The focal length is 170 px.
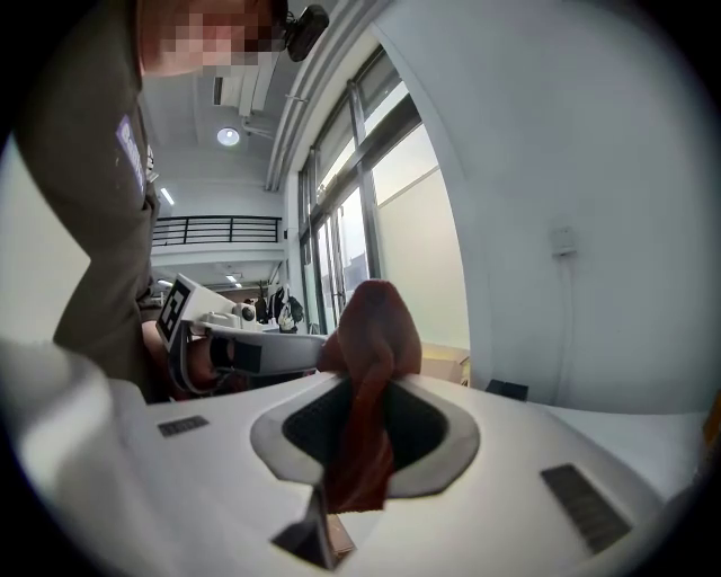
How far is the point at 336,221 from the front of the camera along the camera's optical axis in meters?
2.093

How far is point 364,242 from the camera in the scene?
1.645m

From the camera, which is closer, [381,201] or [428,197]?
[428,197]

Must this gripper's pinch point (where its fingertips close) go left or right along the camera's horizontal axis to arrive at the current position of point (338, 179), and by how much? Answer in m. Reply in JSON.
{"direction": "left", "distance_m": 0.289}

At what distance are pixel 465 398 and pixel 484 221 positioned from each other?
0.676m

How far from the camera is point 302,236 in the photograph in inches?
124.14

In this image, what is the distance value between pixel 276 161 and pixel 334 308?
3621 mm

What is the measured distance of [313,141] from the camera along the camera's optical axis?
8.956 ft

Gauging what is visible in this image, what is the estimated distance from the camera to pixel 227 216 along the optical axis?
3.185m

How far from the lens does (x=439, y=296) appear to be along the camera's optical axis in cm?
107.8

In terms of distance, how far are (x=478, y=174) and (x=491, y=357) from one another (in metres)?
0.702

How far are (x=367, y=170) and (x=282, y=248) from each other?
10.370 ft

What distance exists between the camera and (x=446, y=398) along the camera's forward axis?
62 mm

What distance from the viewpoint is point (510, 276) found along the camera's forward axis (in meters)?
0.470

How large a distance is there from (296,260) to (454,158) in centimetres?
325.0

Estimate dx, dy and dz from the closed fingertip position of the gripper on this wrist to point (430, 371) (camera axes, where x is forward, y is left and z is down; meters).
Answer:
(0.495, -0.272, 0.283)

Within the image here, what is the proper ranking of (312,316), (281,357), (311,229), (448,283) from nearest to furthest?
(281,357), (448,283), (311,229), (312,316)

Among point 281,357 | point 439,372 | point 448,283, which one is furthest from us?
point 448,283

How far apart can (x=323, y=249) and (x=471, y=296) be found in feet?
7.336

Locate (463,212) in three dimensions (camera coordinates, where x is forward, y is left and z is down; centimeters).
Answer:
(58.3, -39.5, -29.1)

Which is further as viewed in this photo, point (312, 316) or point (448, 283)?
point (312, 316)

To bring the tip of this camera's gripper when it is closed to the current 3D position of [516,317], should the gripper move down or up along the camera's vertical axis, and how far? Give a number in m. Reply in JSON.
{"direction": "down", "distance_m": 0.053}

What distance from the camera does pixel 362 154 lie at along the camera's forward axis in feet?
4.720

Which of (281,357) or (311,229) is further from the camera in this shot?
(311,229)

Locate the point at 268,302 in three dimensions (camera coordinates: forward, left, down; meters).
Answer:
(3.372, 2.044, 0.356)

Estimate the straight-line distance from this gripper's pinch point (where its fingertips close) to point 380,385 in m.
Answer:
0.025

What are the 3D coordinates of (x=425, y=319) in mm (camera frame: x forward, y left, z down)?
(1186, -452, 244)
